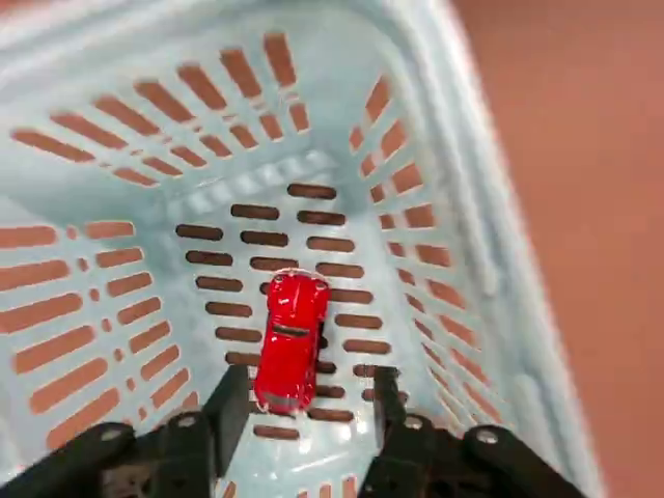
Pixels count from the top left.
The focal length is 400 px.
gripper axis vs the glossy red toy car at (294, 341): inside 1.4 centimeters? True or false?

false

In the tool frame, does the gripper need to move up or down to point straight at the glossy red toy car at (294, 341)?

down

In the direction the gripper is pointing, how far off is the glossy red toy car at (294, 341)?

4.7 inches

